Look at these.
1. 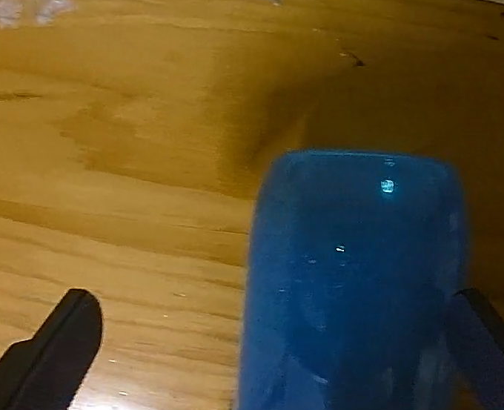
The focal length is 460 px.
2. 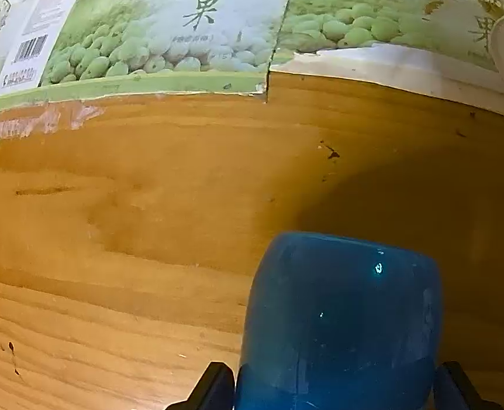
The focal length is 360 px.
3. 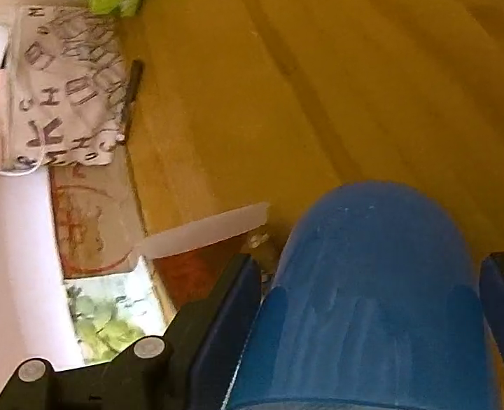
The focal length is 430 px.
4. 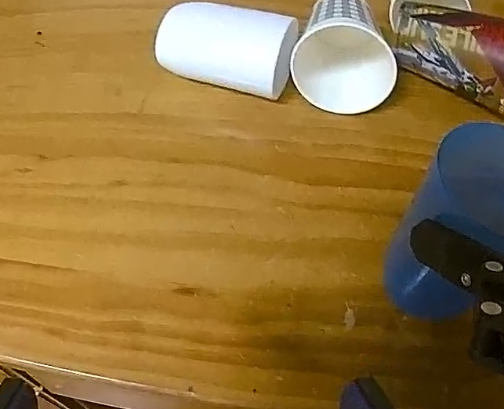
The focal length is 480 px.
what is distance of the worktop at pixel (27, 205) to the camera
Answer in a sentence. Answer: In this image, the depth of the worktop at pixel (27, 205) is roughly 28.2 centimetres.
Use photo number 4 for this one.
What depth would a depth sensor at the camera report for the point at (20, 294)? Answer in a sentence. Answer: From the lens, the point at (20, 294) is about 24.7 centimetres away.
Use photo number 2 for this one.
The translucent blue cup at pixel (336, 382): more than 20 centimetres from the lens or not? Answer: no
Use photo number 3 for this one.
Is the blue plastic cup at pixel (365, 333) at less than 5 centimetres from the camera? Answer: no
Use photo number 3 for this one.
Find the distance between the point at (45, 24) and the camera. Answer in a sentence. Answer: From where the picture was taken, the point at (45, 24) is about 48.4 centimetres away.
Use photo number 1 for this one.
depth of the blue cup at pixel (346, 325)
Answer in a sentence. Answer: The distance from the camera to the blue cup at pixel (346, 325) is 11.1 centimetres.
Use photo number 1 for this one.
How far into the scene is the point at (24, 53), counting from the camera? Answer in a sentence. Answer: Looking through the camera, the point at (24, 53) is about 18.0 centimetres away.
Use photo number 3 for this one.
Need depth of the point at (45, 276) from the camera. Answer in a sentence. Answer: From where the picture was taken, the point at (45, 276) is about 48.4 centimetres away.
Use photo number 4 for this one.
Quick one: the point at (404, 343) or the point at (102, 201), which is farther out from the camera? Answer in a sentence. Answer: Looking at the point at (102, 201) and the point at (404, 343), the one further back is the point at (102, 201).
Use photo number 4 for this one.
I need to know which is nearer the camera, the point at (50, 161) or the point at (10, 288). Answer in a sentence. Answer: Looking at the point at (50, 161) and the point at (10, 288), what sits nearer the lens is the point at (10, 288).
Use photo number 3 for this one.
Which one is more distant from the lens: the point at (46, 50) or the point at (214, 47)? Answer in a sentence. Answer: Between the point at (46, 50) and the point at (214, 47), the more distant from the lens is the point at (46, 50).
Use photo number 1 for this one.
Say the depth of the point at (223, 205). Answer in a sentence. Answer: Relative to the camera, the point at (223, 205) sits at a depth of 16.9 centimetres.
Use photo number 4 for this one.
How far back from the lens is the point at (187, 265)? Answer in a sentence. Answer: The point at (187, 265) lies at roughly 26.3 centimetres from the camera.
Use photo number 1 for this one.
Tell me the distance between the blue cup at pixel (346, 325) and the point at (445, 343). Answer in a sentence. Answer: The vector from the blue cup at pixel (346, 325) to the point at (445, 343) has a length of 2.8 centimetres.
